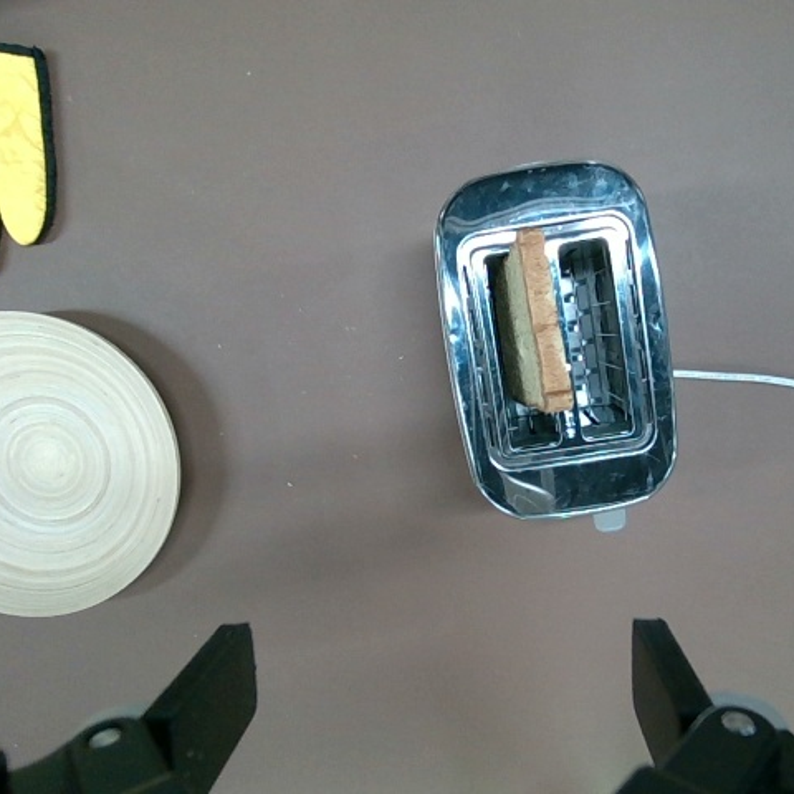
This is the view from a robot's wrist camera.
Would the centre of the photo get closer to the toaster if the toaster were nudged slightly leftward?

Yes.

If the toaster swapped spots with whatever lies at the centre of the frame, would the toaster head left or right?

Left.

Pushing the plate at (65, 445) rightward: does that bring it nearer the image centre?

Yes.

